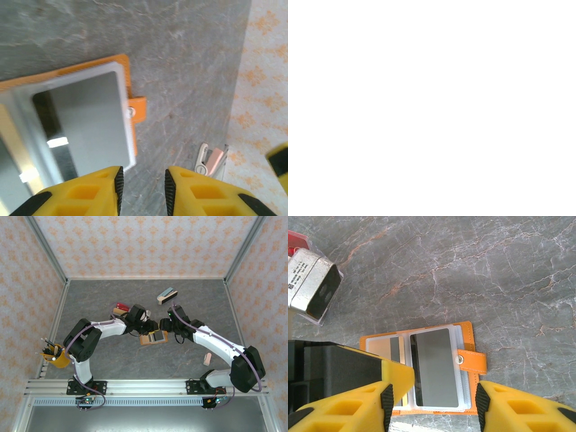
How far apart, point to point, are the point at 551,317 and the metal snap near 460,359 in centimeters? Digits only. 10.7
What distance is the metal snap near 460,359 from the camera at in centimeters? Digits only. 18.8
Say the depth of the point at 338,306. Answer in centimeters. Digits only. 28.6
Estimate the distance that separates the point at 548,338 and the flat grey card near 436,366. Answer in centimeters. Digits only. 12.4
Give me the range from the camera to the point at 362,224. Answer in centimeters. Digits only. 29.6
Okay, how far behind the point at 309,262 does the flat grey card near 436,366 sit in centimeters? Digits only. 7.8
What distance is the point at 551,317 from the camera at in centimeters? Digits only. 18.5
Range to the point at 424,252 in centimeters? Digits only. 24.8
